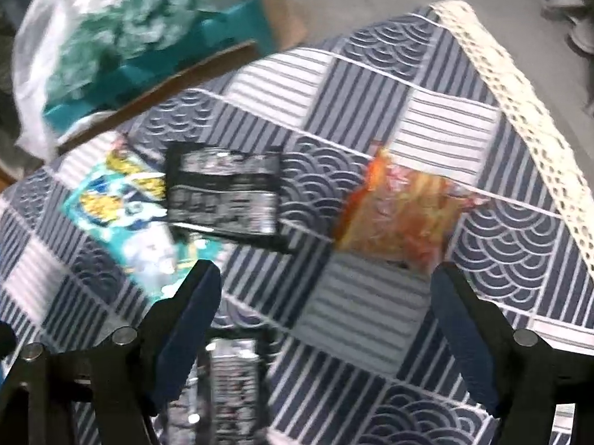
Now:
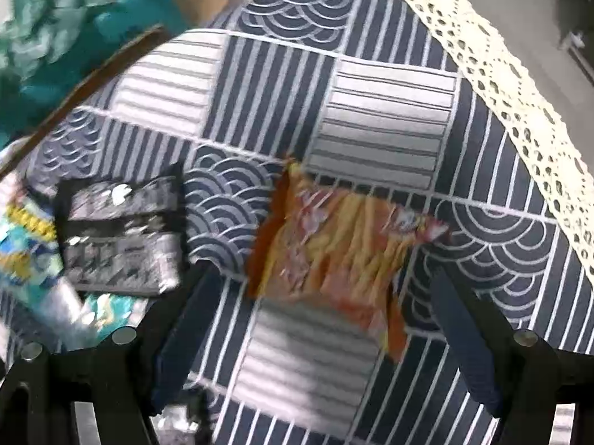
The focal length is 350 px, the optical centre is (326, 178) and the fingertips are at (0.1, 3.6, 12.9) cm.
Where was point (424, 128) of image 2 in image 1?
[471, 142]
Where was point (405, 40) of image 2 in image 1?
[463, 80]
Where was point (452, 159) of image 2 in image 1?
[489, 167]
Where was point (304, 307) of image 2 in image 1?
[371, 263]
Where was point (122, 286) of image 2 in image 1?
[223, 228]
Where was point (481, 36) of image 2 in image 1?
[517, 84]
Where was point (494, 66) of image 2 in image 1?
[525, 105]
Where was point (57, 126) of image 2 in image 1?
[165, 101]
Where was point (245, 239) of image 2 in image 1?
[330, 208]
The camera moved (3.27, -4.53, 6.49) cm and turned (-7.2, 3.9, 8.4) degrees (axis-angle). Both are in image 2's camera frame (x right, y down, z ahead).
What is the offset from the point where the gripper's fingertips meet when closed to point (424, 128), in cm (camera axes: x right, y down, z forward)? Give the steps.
Match in image 1: (471, 142)
Lens distortion: too large to triangulate
Depth by eye ≈ 18.4 cm
Right of the camera ≈ 5.4 cm
Down from the camera ≈ -2.7 cm
From the fingertips = (right, down, depth) - fingertips = (5.4, -2.7, 18.4) - (0.1, 3.6, 12.9) = (5.3, -6.3, 5.5) cm
Between the fingers? no
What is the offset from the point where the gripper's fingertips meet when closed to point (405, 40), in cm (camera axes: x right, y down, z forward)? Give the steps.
Match in image 1: (463, 80)
Lens distortion: too large to triangulate
Depth by eye ≈ 19.3 cm
Right of the camera ≈ 4.7 cm
Down from the camera ≈ -8.3 cm
From the fingertips = (right, down, depth) - fingertips = (4.7, -8.3, 19.3) - (0.1, 3.6, 12.9) = (4.6, -11.9, 6.4) cm
Between the fingers? no
